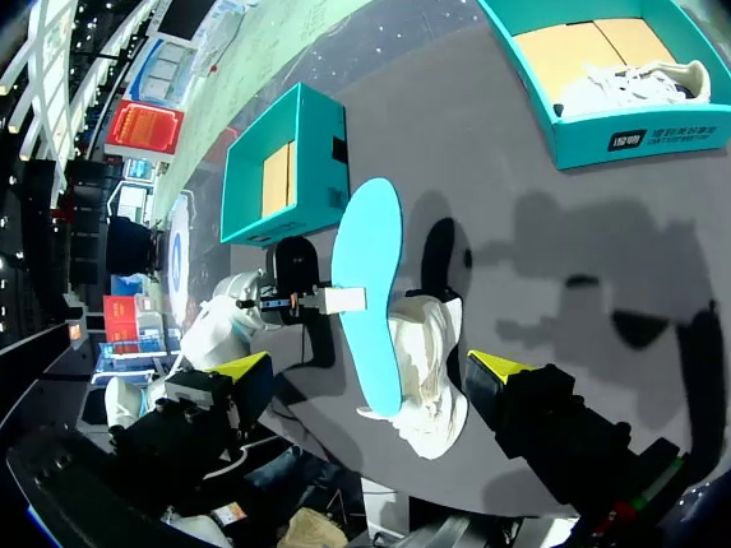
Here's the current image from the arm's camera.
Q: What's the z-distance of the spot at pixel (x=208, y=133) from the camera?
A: Roughly 365.0 cm.
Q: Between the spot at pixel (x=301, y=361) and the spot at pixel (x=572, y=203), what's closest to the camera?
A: The spot at pixel (x=572, y=203).
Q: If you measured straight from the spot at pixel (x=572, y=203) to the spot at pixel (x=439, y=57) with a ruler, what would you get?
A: Roughly 38.6 cm.
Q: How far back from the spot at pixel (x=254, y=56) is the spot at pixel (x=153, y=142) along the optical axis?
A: Roughly 165.7 cm.
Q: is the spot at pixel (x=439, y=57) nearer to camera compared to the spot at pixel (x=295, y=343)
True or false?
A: True.
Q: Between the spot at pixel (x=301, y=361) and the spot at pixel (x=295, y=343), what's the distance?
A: Roughly 5.0 cm.
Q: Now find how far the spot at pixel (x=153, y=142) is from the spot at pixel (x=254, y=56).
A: Roughly 388.0 cm.
